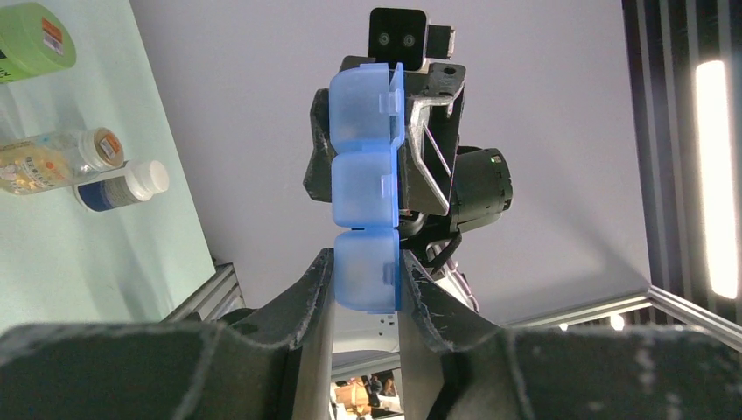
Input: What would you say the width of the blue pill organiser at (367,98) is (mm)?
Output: 22 mm
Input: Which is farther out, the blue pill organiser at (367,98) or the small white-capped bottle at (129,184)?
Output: the small white-capped bottle
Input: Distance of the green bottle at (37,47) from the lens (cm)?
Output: 28.2 cm
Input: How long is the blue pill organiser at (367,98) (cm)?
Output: 8.2 cm
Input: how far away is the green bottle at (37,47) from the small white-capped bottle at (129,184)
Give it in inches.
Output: 6.7 in
